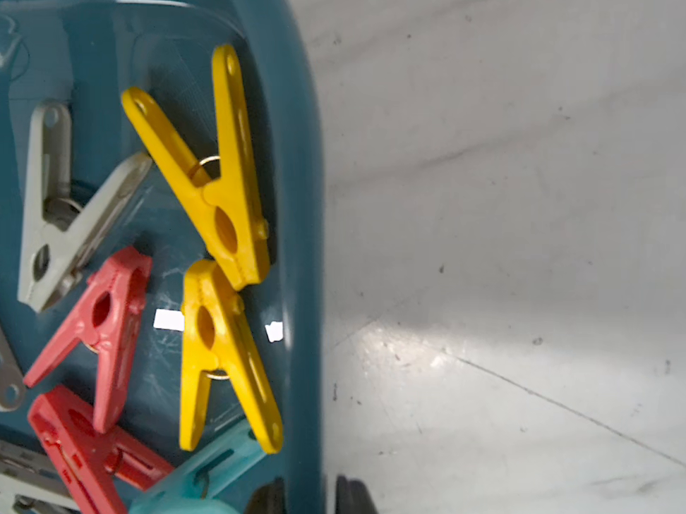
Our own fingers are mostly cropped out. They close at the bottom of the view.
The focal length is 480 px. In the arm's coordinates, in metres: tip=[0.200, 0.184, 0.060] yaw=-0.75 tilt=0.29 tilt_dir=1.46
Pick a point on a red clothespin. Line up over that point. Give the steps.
Red clothespin: pixel (89, 454)
Where the gripper would land: (315, 508)
Offset right in the image: about -0.074 m
Offset up in the image: about -0.021 m (measured parallel to the ground, though from here the point appears above the landing spot)
Image right, in the arm's axes = (cos(yaw), sin(yaw)) = (cos(-0.75), sin(-0.75)) = (0.732, -0.682)
Image up, in the arm's axes = (-sin(yaw), cos(yaw)) = (0.682, 0.732)
Move = offset right * image right + offset up * image up = -0.074 * (0.732, -0.682) + (-0.021) * (0.682, 0.732) = (-0.068, 0.035) m
Target = tip + move = (0.200, 0.184) + (-0.068, 0.035) = (0.132, 0.219) m
Distance to move = sqrt((-0.068)^2 + 0.035^2) = 0.076 m
Lined up before moving (within 0.02 m)? 0.076 >= 0.02, so no
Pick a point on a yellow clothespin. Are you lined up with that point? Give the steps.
Yellow clothespin: pixel (221, 204)
Where the gripper would land: (315, 508)
Offset right in the image: about -0.029 m
Offset up in the image: about 0.052 m
Image right, in the arm's axes = (cos(yaw), sin(yaw)) = (cos(-0.75), sin(-0.75)) = (0.732, -0.682)
Image up, in the arm's axes = (-sin(yaw), cos(yaw)) = (0.682, 0.732)
Move = offset right * image right + offset up * image up = -0.029 * (0.732, -0.682) + 0.052 * (0.682, 0.732) = (0.014, 0.058) m
Target = tip + move = (0.200, 0.184) + (0.014, 0.058) = (0.214, 0.242) m
Distance to move = sqrt(0.014^2 + 0.058^2) = 0.060 m
Lined up (within 0.02 m)? 0.060 >= 0.02, so no
